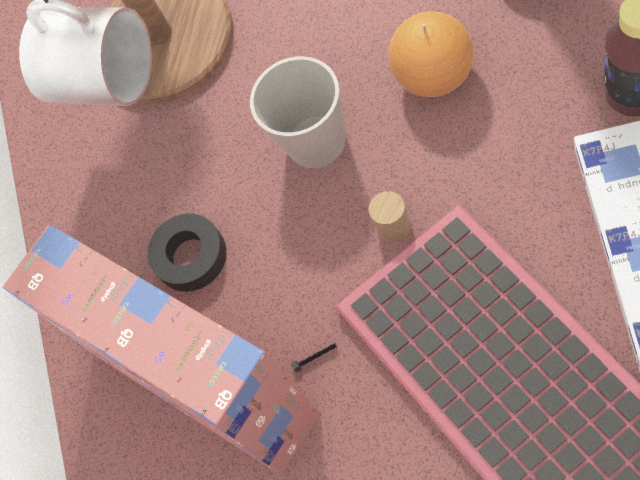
[INFO] sensor-to-cylinder at x=390, y=216 distance: 84.4 centimetres.
[INFO] viewer distance to the bolt at x=314, y=356: 84.3 centimetres.
[INFO] the cup at x=298, y=108 to the spot at pixel x=589, y=182 dist: 25.5 centimetres.
[INFO] farther of the cup at x=298, y=108 and the spot at pixel x=17, y=275: The cup at x=298, y=108.
[INFO] the spot at pixel x=107, y=243 depth (from camera): 93.7 centimetres.
[INFO] the spot at pixel x=57, y=59 observed depth: 85.0 centimetres.
[INFO] closer to camera (the spot at pixel x=589, y=182 vs the spot at pixel x=62, y=110): The spot at pixel x=589, y=182.
